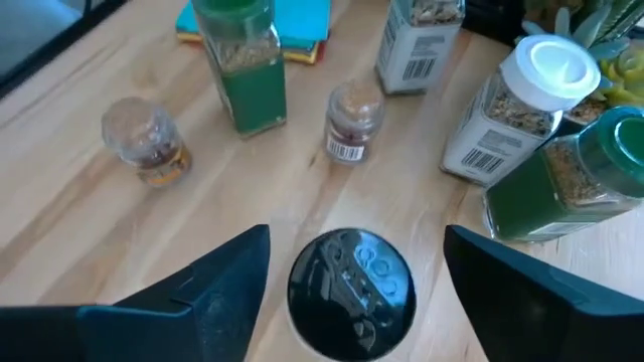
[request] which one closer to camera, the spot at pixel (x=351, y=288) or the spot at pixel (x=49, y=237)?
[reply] The spot at pixel (x=351, y=288).
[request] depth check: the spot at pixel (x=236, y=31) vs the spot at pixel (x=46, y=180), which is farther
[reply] The spot at pixel (x=46, y=180).
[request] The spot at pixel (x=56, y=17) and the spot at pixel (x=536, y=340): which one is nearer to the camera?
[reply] The spot at pixel (x=536, y=340).
